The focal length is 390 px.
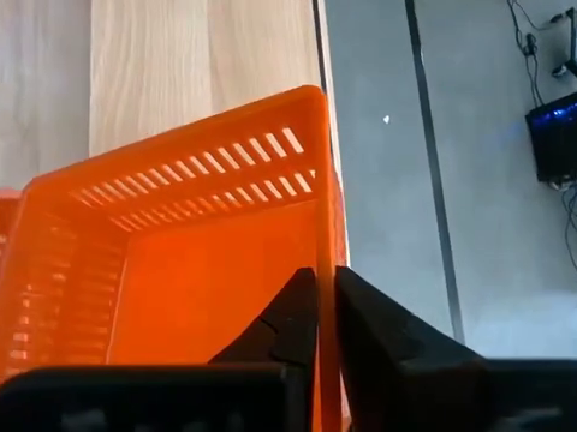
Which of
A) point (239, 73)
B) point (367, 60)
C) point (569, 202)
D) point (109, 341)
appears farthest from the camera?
point (569, 202)

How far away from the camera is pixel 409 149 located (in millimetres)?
1727

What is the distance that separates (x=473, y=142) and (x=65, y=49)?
2.05m

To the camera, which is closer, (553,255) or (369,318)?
(369,318)

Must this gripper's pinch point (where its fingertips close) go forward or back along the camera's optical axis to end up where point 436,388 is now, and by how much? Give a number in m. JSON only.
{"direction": "back", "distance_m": 0.063}

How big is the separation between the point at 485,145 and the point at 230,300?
2190mm

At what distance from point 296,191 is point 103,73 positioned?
18.5 cm

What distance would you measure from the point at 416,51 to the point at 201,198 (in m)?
2.03

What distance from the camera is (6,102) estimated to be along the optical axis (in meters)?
0.27

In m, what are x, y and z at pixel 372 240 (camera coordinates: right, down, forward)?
(0.320, 0.094, 1.490)

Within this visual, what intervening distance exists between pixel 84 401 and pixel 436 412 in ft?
0.13

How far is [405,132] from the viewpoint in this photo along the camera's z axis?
5.704 feet

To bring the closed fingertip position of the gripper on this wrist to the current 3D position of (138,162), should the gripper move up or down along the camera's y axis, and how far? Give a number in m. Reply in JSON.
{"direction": "up", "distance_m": 0.042}

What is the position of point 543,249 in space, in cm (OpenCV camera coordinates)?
(139.7, 18.1, 210.9)

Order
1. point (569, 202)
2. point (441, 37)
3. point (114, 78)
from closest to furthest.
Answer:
point (114, 78) < point (441, 37) < point (569, 202)

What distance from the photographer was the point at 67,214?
191 mm

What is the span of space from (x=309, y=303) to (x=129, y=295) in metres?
0.15

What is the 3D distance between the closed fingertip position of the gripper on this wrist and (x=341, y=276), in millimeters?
12

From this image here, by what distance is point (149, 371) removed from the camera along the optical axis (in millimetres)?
35

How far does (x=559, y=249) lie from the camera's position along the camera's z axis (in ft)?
7.18

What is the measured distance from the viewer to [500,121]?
2.18 meters

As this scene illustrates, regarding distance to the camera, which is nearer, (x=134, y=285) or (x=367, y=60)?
(x=134, y=285)

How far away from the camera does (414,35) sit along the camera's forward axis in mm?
1935

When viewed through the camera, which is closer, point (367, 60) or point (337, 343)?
point (337, 343)

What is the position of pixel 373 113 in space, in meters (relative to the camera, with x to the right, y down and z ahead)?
(0.362, -0.438, 1.661)

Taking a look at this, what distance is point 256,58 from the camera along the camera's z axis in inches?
13.27

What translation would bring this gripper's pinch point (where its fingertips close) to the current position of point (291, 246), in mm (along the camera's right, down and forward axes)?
(-10, -5, 65)
